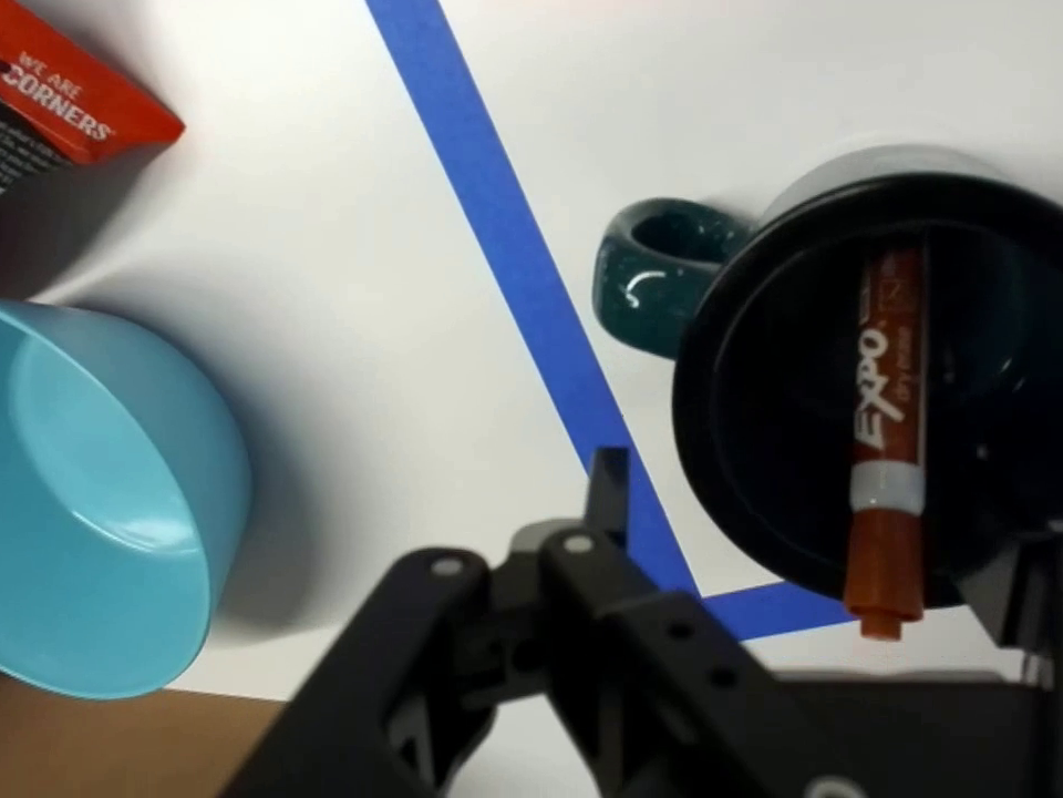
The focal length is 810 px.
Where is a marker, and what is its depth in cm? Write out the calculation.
Position in the image: (884, 443)
Opposite edges: (883, 638), (886, 251)
Size in the image = sqrt((886 - 883)^2 + (638 - 251)^2) = 387 px
Real size ≈ 9.7 cm
Distance = focal length * real size / size in the image = 810 * 9.7 / 387 = 20.3 cm
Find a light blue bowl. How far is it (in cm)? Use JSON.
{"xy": [200, 443], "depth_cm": 30.0}
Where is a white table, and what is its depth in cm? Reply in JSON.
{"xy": [378, 277], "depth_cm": 29.9}
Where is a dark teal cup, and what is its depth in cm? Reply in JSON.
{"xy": [911, 193], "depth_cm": 16.2}
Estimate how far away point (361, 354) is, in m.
0.32
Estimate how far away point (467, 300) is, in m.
0.29
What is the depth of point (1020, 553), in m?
0.13
